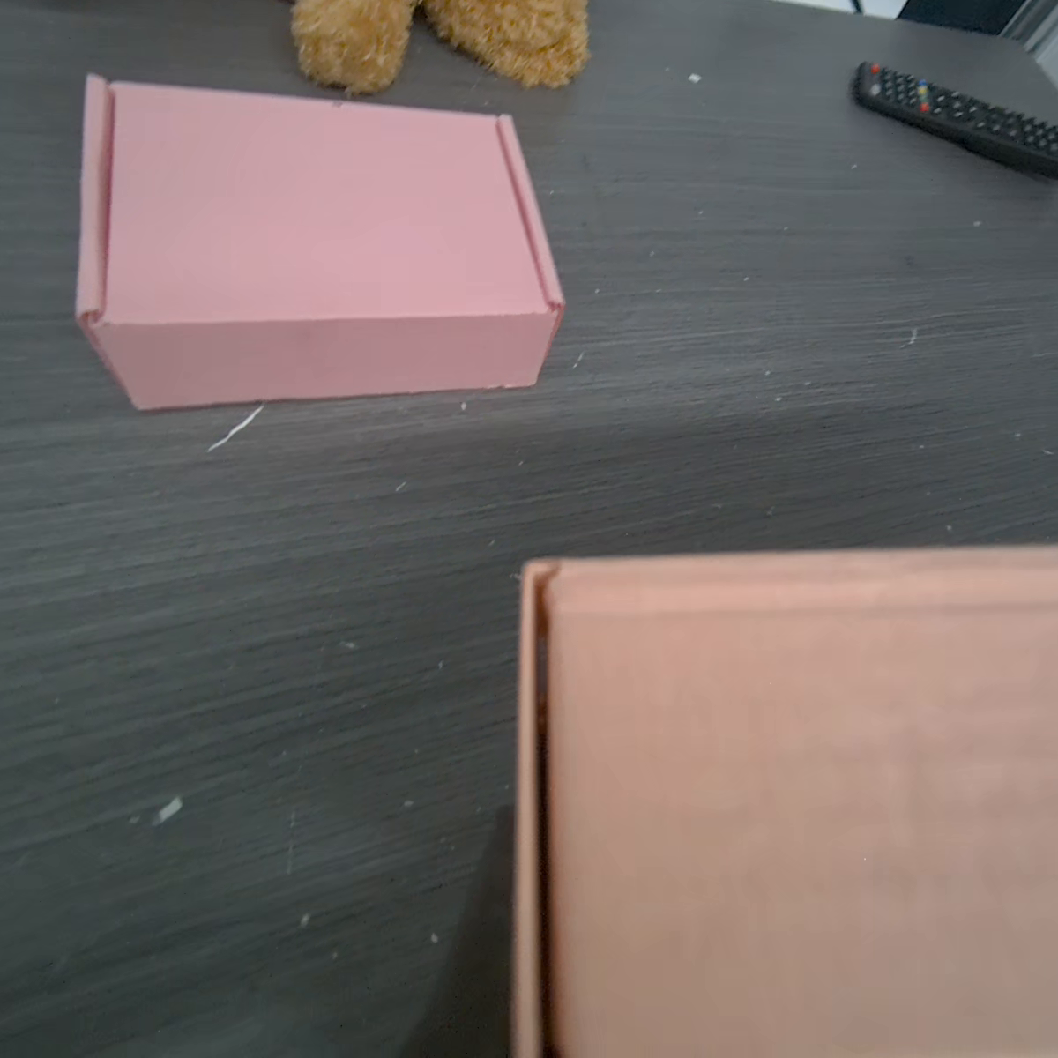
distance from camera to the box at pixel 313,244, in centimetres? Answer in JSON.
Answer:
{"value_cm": 20.4}
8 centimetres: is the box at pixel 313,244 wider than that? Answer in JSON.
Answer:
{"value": true}
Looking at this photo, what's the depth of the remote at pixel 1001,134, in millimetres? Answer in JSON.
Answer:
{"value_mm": 419}
